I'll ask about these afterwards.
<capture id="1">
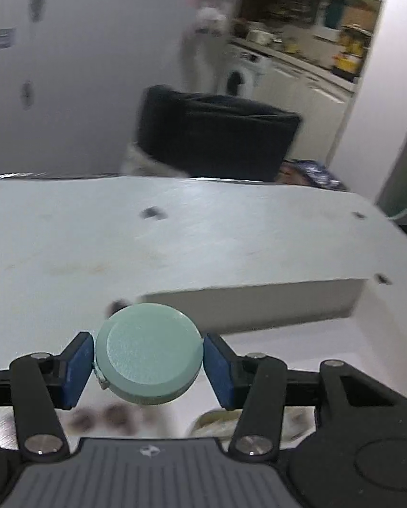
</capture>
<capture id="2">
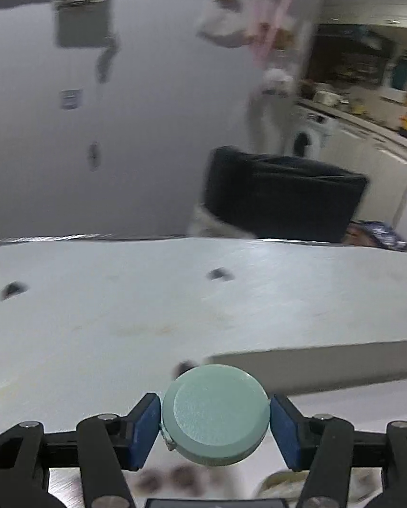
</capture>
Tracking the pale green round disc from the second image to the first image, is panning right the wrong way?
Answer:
Yes
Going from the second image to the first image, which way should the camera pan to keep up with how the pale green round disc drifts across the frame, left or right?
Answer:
Left
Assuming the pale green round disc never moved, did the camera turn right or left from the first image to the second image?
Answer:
Left
